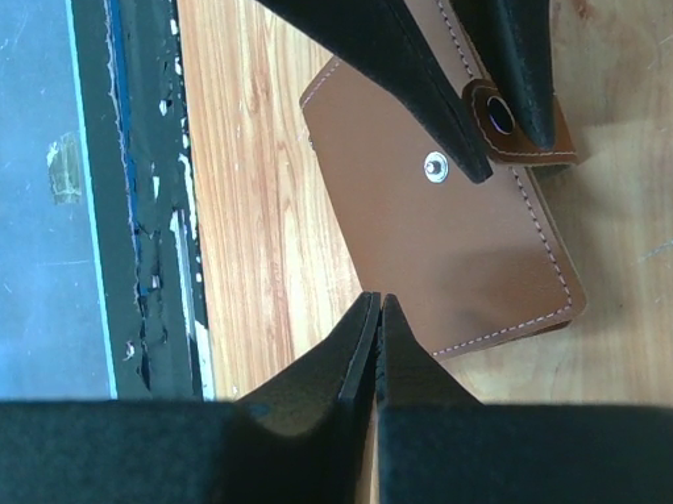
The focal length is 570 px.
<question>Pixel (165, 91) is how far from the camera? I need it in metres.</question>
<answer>0.309 m</answer>
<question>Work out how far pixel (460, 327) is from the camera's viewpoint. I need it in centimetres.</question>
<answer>16.2 cm</answer>
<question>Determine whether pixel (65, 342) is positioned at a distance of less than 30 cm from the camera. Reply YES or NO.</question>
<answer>NO</answer>
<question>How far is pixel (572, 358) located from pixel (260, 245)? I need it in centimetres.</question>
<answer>15.0 cm</answer>
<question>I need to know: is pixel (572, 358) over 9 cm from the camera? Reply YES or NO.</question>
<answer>YES</answer>
